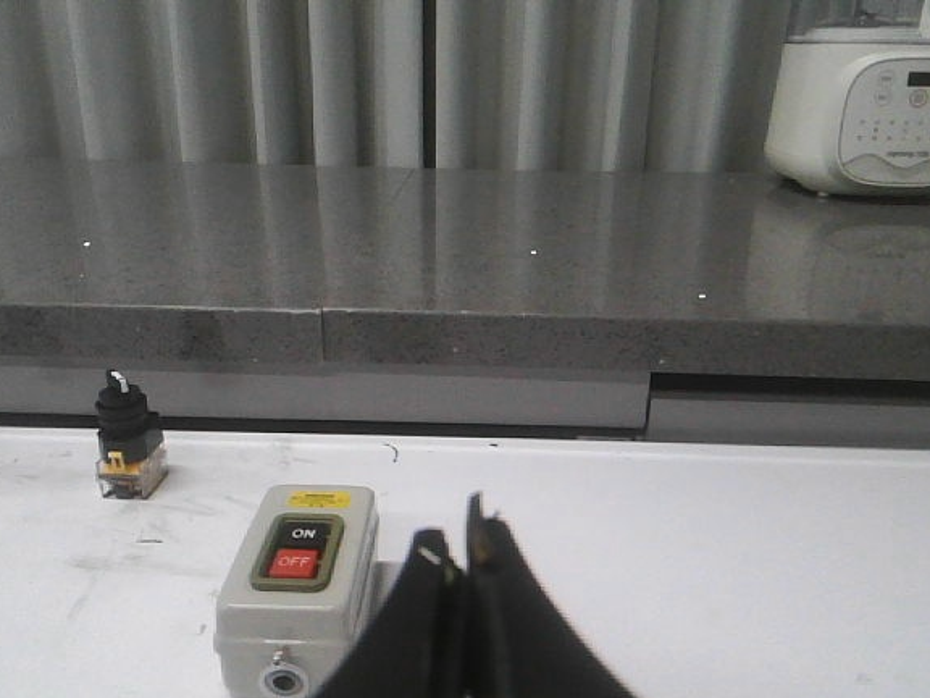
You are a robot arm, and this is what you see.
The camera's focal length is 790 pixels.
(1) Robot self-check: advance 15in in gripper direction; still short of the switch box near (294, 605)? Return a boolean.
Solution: false
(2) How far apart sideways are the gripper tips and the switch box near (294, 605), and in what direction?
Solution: 2.6in to the left
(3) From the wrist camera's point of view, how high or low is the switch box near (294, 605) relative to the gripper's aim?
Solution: 5.2in down
